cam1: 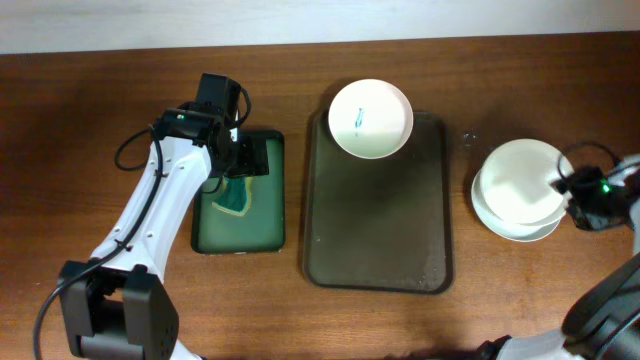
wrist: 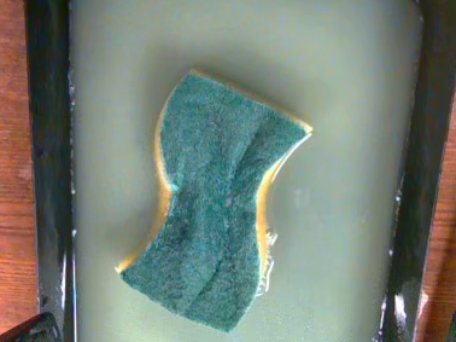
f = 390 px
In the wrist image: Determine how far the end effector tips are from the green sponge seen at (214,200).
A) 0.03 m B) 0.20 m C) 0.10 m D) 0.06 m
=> C
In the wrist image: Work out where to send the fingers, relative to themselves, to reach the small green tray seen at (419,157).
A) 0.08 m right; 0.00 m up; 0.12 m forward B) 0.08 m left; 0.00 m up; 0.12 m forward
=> A
